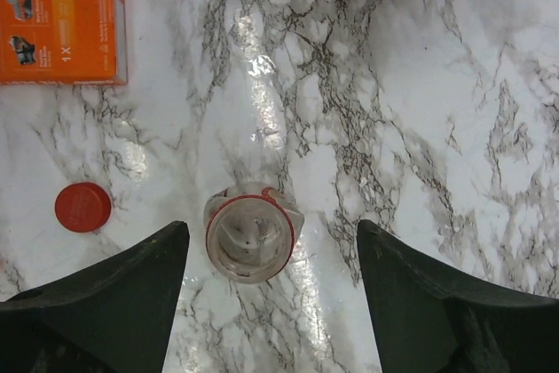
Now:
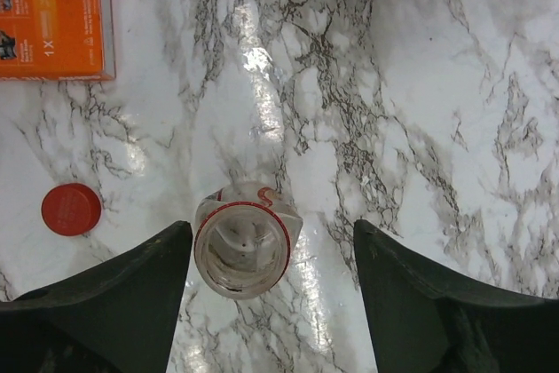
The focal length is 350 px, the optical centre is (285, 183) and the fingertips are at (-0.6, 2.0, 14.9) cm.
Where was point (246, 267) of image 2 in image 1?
[250, 262]
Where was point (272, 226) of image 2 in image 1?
[278, 217]
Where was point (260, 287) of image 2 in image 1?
[266, 272]
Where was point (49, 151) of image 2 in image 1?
[63, 151]
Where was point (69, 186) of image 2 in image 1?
[81, 185]
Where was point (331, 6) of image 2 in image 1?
[331, 17]
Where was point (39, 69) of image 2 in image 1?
[56, 74]
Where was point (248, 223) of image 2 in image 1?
[252, 221]
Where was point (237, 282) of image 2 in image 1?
[245, 270]
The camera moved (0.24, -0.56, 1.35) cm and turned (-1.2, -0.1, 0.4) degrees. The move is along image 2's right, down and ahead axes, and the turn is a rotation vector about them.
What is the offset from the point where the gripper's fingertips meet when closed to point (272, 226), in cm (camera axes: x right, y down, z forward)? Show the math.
Match in image 1: (278, 217)
Lens distortion: small
Without the rotation = (278, 217) rotated by (1.2, 0.1, -0.4) degrees = (279, 210)
Disparity in y = 210 − 226 = -16 px
Pixels from centre = 210 − 183 = 27 px
Depth = (focal length × move down − pixels from centre × move ahead) ÷ disparity = (350 × (-0.56) − 27 × 1.35) ÷ (-16) = (-196 − 36.45) ÷ (-16) = -232.45 ÷ (-16) = 14.5 cm
Right of the camera = (x − centre x) × depth ÷ focal length = (272 − 285) × 14.5 ÷ 350 = -0.5 cm
Down from the camera = (y − centre y) × depth ÷ focal length = (226 − 183) × 14.5 ÷ 350 = 1.8 cm
From the fingertips = (right, down, depth) − fingertips = (-0.5, 1.8, 14.5) − (-0.6, 2.0, 14.9) = (0.1, -0.2, -0.4) cm
If I closed now, would that point be between the fingertips? yes
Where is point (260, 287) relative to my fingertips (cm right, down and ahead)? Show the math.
Match in image 1: (266, 272)
Lens distortion: small
Without the rotation = (266, 272) rotated by (1.2, 0.1, -0.4) degrees = (267, 264)
Disparity in y = 264 − 287 = -23 px
Pixels from centre = 264 − 183 = 81 px
Depth = (focal length × move down − pixels from centre × move ahead) ÷ disparity = (350 × (-0.56) − 81 × 1.35) ÷ (-23) = (-196 − 109.35) ÷ (-23) = -305.35 ÷ (-23) = 13.3 cm
Right of the camera = (x − centre x) × depth ÷ focal length = (260 − 285) × 13.3 ÷ 350 = -0.9 cm
Down from the camera = (y − centre y) × depth ÷ focal length = (287 − 183) × 13.3 ÷ 350 = 4.0 cm
From the fingertips = (right, down, depth) − fingertips = (-0.9, 4.0, 13.3) − (-0.6, 2.0, 14.9) = (-0.3, 2.0, -1.6) cm
If I closed now, would that point be between the fingertips? maybe
